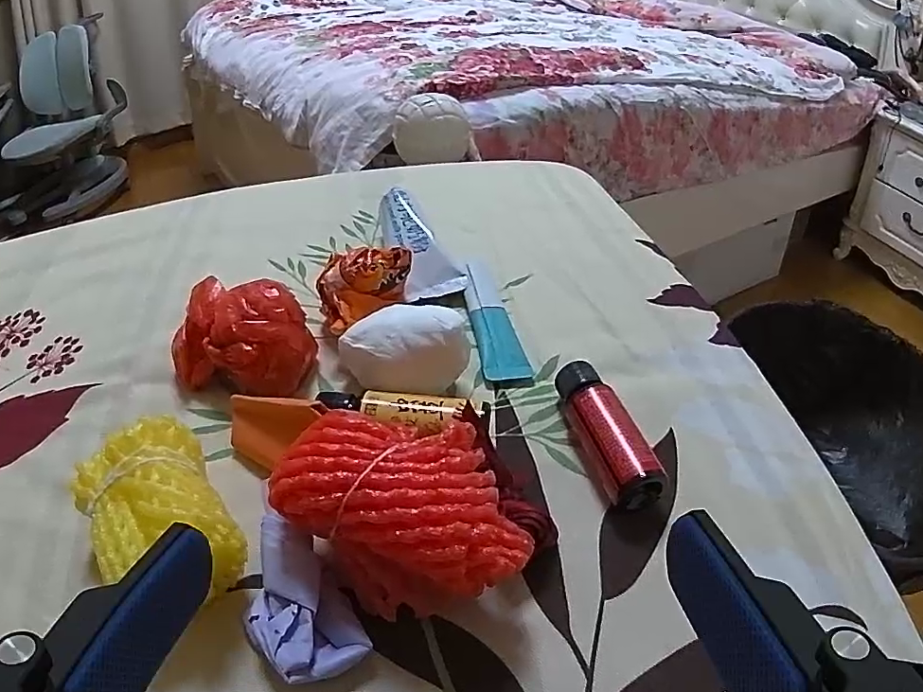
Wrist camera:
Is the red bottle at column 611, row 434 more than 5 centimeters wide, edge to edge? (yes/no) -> no
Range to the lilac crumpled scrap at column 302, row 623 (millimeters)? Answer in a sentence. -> The lilac crumpled scrap at column 302, row 623 appears at a camera distance of 164 millimeters.
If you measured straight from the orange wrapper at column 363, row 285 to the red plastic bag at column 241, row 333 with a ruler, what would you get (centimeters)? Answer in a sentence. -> The direct distance between the orange wrapper at column 363, row 285 and the red plastic bag at column 241, row 333 works out to 6.6 centimeters.
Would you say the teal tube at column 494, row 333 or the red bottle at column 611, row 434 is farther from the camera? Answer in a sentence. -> Between the teal tube at column 494, row 333 and the red bottle at column 611, row 434, the more distant from the lens is the teal tube.
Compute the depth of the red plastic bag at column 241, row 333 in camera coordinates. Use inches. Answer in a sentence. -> The depth of the red plastic bag at column 241, row 333 is 9.7 inches.
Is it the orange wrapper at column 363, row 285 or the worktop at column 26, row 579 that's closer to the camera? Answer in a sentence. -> Weighing the orange wrapper at column 363, row 285 against the worktop at column 26, row 579 for camera distance, the nearer is the worktop.
